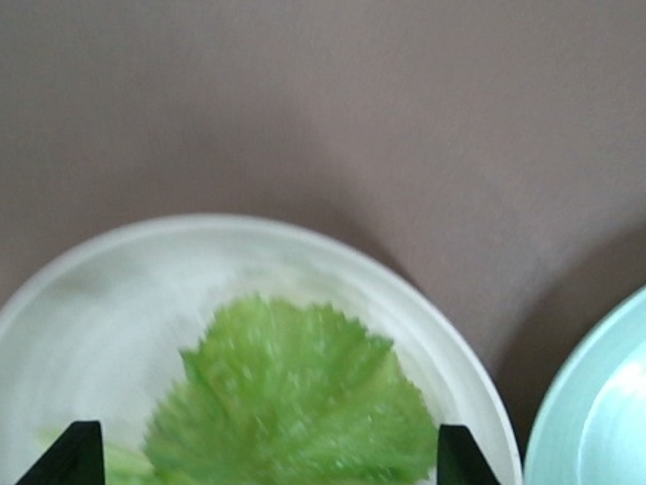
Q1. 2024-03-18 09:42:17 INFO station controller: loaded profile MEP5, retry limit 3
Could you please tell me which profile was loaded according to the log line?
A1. MEP5

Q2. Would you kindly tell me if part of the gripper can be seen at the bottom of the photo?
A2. Yes, its dark tips are visible at the bottom edge.

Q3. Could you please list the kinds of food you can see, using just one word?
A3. Lettuce

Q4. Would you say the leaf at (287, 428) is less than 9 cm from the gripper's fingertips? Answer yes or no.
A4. Yes.

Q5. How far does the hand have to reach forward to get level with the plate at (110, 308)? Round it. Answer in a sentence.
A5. It's 6 cm.

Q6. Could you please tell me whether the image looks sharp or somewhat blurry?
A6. Somewhat blurry

